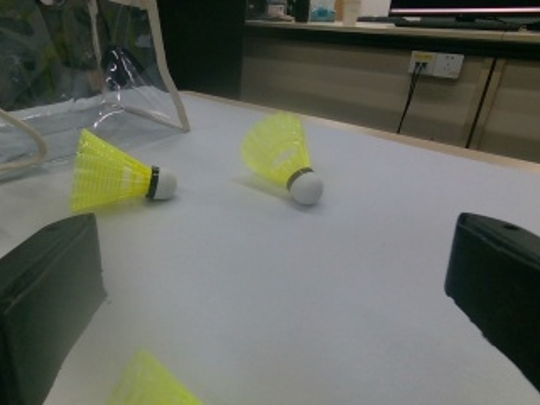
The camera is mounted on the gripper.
Input: Depth to the surface at column 387, row 172, please.
(a) 37 cm (b) 20 cm
Output: (a) 37 cm
Input: Depth to the surface at column 409, row 388, please.
(a) 9 cm (b) 16 cm (c) 3 cm (d) 5 cm
Output: (b) 16 cm
Input: Depth to the surface at column 5, row 355, please.
(a) 24 cm (b) 11 cm (c) 5 cm
Output: (c) 5 cm
Input: Depth to the surface at column 149, row 110, please.
(a) 45 cm (b) 27 cm
Output: (a) 45 cm
Input: Depth to the surface at column 505, row 58, please.
(a) 128 cm (b) 61 cm (c) 29 cm (d) 270 cm
Output: (a) 128 cm
Input: Depth to the surface at column 56, row 307, please.
(a) 6 cm (b) 4 cm
Output: (a) 6 cm
Input: Report the depth value at the surface at column 151, row 135.
(a) 153 cm (b) 24 cm (c) 82 cm (d) 44 cm
Output: (d) 44 cm
Input: How far is it from the surface at column 149, row 110 over to the surface at column 505, row 58?
(a) 131 cm (b) 67 cm
Output: (a) 131 cm
